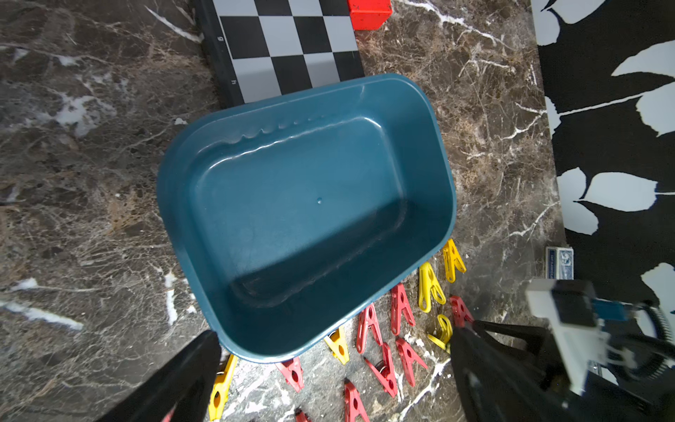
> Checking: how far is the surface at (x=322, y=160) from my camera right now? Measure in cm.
around 25.0 cm
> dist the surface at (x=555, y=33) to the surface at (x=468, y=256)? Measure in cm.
around 50.5 cm
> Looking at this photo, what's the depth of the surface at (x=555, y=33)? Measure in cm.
around 49.6 cm
